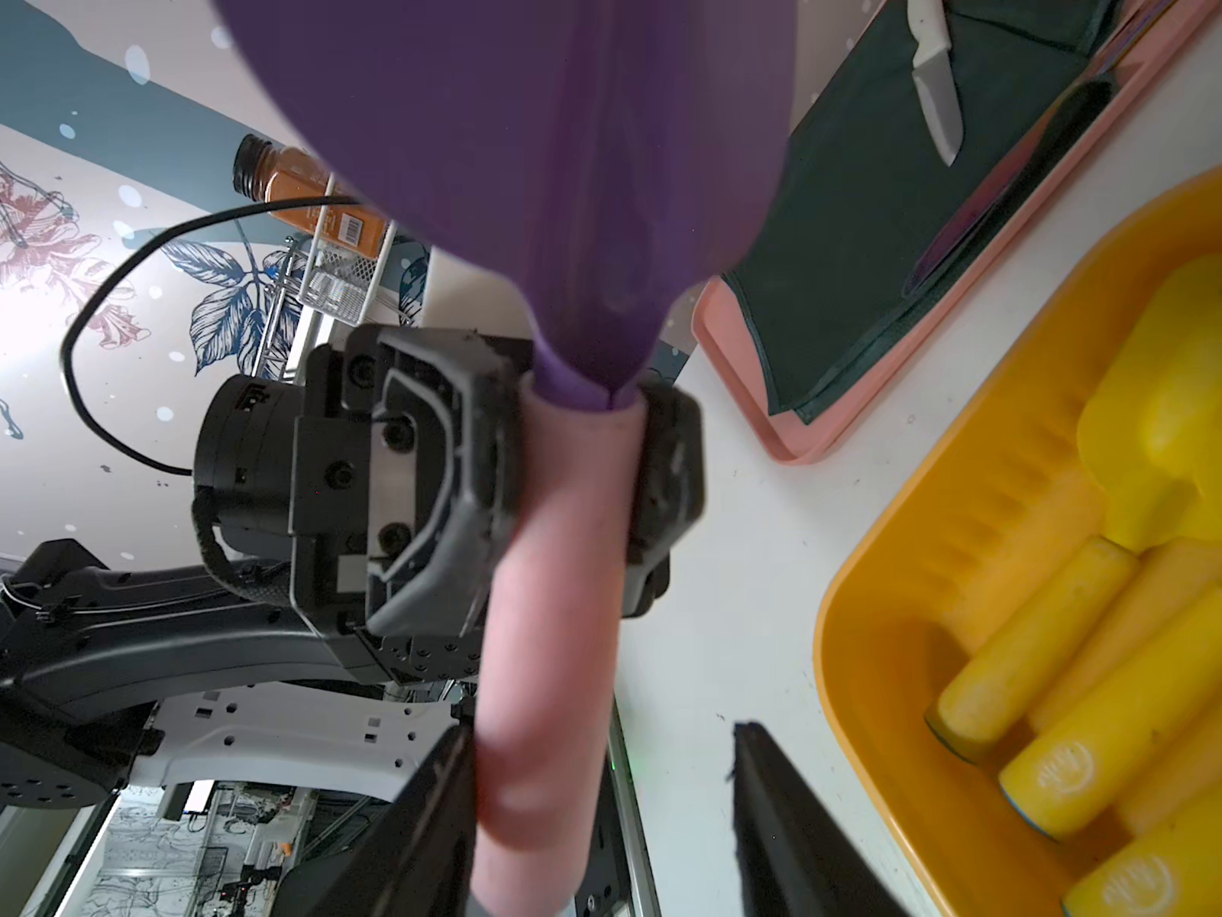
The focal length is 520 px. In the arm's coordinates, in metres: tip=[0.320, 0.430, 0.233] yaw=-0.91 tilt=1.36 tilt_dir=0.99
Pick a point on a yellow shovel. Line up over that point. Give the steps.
Yellow shovel: at (1185, 341)
Where the gripper would land: (1105, 846)
Offset right in the picture ~ 0.108 m
Offset up in the picture ~ 0.124 m
Picture right, in the arm's axes = (cos(yaw), sin(yaw)) = (cos(-0.91), sin(-0.91)) = (0.614, -0.790)
Picture up, in the arm's axes = (-sin(yaw), cos(yaw)) = (0.790, 0.614)
Move = offset right * picture right + offset up * picture up = 0.108 * (0.614, -0.790) + 0.124 * (0.790, 0.614) = (0.164, -0.009) m
Target = tip + move = (0.320, 0.430) + (0.164, -0.009) = (0.484, 0.421) m
Length of the move = sqrt(0.164**2 + (-0.009)**2) = 0.164 m
Lined up to begin with (within 0.02 m)? 0.164 >= 0.02, so no
